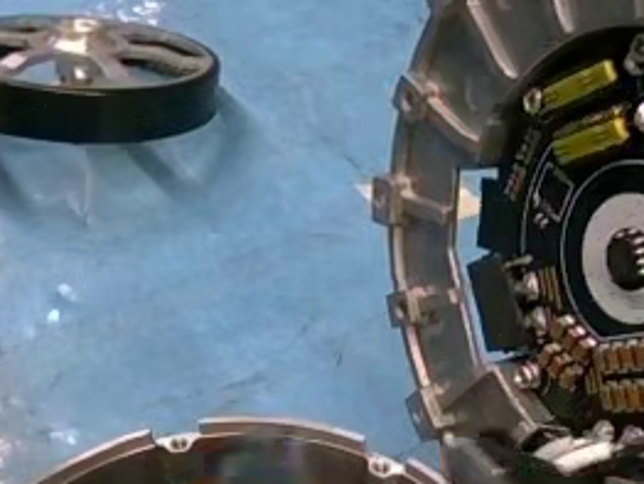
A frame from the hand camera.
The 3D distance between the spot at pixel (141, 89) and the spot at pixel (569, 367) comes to 168 millimetres.
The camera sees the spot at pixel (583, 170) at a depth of 127 millimetres.
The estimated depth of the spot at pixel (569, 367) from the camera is 130 millimetres.
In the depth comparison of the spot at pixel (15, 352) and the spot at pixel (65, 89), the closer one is the spot at pixel (15, 352).
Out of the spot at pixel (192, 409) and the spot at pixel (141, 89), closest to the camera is the spot at pixel (192, 409).
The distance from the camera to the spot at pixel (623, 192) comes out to 122 millimetres.
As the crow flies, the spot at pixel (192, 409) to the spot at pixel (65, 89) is 100 millimetres.
